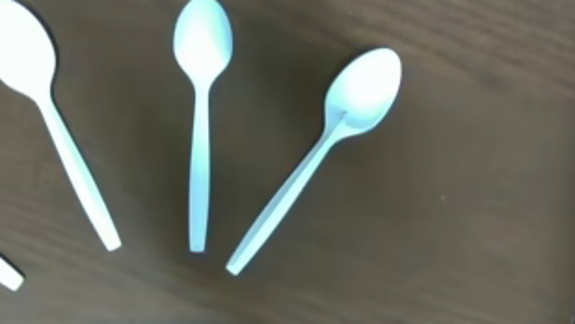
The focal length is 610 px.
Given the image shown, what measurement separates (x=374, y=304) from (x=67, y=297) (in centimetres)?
17.5

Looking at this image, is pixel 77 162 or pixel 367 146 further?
pixel 367 146

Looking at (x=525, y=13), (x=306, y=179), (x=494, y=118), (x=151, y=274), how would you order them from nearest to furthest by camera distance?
(x=151, y=274) < (x=306, y=179) < (x=494, y=118) < (x=525, y=13)

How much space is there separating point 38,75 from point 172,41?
8.5 cm

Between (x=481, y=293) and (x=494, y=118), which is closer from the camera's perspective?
(x=481, y=293)

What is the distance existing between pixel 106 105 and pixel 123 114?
12 millimetres

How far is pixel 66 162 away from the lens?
13.57 inches

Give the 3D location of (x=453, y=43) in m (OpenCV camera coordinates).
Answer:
(0.108, -0.078, 0.414)

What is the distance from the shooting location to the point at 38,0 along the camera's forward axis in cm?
37.5

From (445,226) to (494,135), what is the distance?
70mm

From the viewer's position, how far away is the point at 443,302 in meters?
0.361

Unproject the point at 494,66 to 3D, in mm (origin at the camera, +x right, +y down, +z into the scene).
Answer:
(135, -63, 414)

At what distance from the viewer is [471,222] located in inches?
14.90

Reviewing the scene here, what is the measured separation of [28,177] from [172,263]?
98 mm

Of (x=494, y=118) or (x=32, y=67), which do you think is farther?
(x=494, y=118)

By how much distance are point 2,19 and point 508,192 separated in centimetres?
32.8

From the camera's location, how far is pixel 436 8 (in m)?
0.421

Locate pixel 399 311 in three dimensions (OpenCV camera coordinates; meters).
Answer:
(0.063, 0.086, 0.355)

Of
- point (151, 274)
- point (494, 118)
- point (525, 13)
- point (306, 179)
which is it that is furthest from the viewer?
point (525, 13)

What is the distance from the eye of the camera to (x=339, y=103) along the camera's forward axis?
0.377 meters

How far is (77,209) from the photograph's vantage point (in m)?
0.341

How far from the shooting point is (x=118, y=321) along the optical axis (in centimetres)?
32.7

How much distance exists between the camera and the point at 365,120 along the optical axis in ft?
1.236
